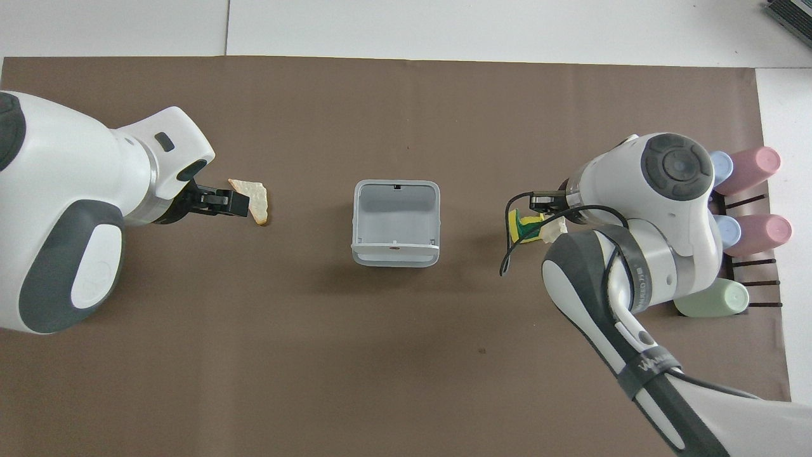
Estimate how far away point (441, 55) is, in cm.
93.7
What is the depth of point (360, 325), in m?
0.855
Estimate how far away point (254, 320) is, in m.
0.852
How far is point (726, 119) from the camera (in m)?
0.922
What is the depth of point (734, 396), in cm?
36.5
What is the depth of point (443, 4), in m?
0.959
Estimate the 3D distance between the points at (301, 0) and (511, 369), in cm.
89.1
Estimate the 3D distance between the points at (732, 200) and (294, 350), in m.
0.915
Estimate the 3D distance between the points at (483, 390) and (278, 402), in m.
0.393
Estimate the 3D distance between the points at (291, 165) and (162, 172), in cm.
48.0
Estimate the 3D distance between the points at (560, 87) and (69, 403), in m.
1.154
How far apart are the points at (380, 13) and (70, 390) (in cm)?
97.3
